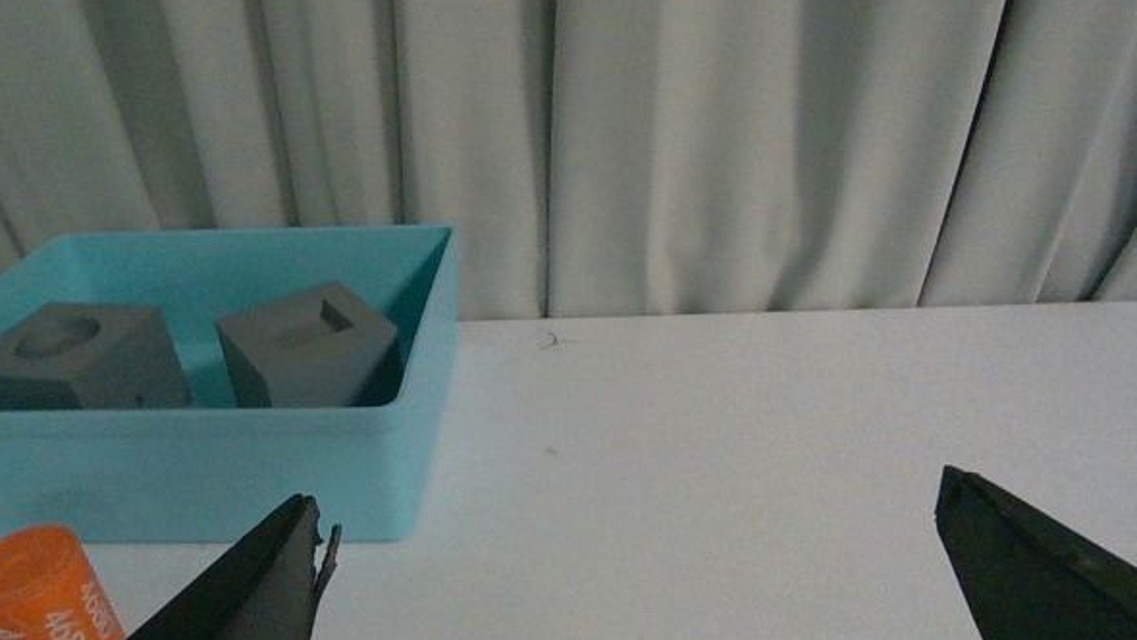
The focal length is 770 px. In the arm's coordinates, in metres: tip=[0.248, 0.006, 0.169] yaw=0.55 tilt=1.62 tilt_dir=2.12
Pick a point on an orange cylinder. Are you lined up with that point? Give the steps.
Orange cylinder: pixel (45, 615)
Spot straight below the gripper: below the picture
Error right in the picture ≈ -0.229 m
Error up in the picture ≈ 0.158 m
Picture right, in the arm's axes = (cos(yaw), sin(yaw)) = (cos(0.55), sin(0.55)) = (0.853, 0.523)
Picture up, in the arm's axes = (-sin(yaw), cos(yaw)) = (-0.523, 0.853)
Move = error right × picture right + error up × picture up = -0.229 × (0.853, 0.523) + 0.158 × (-0.523, 0.853) = (-0.278, 0.015) m
Target = tip + move = (0.248, 0.006) + (-0.278, 0.015) = (-0.030, 0.021) m
Length of the move = √((-0.278)² + 0.015²) = 0.278 m
Lined up (within 0.02 m)? 0.278 ≥ 0.02, so no
